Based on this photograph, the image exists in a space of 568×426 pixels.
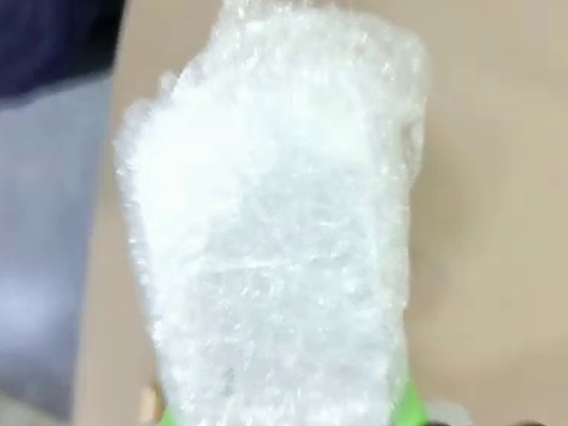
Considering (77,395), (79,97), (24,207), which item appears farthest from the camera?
(24,207)

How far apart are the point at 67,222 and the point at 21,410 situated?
0.852 m

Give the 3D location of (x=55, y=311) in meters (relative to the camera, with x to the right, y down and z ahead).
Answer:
(-0.765, 0.328, 1.710)

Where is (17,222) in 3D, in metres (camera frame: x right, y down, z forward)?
(-0.867, 0.029, 1.647)

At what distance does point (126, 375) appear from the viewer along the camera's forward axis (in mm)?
627

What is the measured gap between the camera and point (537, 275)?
52.1 cm

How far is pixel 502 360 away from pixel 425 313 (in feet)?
0.351

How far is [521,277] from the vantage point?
0.523 m

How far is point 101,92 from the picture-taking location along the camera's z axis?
149.0 cm

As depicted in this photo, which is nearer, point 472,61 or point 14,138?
point 472,61

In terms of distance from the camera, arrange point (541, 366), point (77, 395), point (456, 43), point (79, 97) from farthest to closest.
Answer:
point (79, 97) > point (77, 395) > point (541, 366) > point (456, 43)

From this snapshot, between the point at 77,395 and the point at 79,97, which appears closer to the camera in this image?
the point at 77,395

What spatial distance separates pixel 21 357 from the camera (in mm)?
1792

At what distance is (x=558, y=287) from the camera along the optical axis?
20.48 inches

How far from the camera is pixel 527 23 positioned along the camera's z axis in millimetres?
457

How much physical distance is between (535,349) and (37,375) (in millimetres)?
1778

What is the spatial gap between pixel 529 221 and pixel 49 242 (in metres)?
1.511

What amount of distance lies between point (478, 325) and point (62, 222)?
1398 millimetres

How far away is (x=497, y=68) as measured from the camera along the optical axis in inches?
18.67

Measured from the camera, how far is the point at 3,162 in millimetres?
1600

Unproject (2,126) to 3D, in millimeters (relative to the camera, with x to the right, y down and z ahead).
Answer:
(-890, -277, 1571)

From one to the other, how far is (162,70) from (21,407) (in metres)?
1.845
